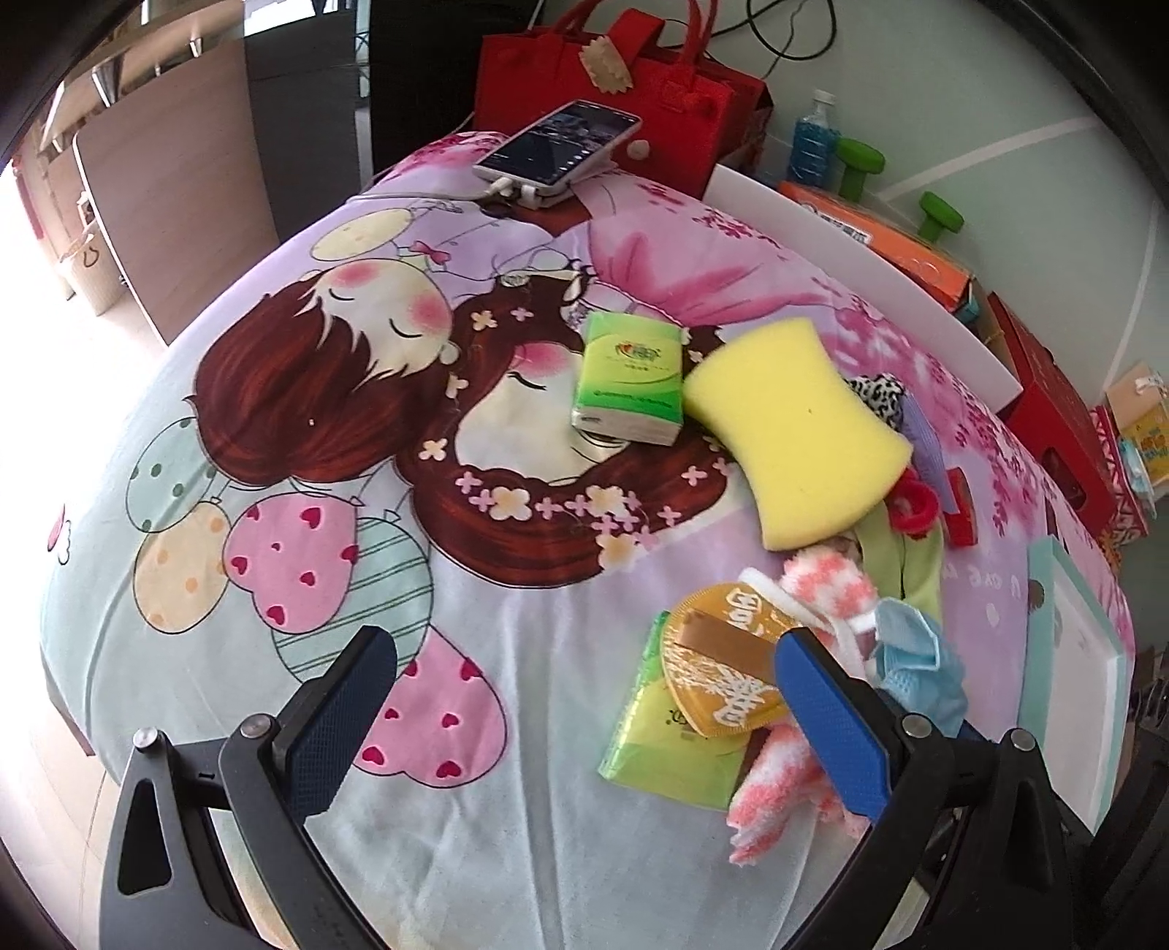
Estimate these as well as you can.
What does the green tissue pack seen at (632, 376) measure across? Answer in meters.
0.047m
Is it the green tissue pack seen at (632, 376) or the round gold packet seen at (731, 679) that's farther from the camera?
the green tissue pack
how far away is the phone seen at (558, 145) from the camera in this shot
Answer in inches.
11.2in
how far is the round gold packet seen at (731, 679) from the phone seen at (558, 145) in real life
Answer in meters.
0.392m
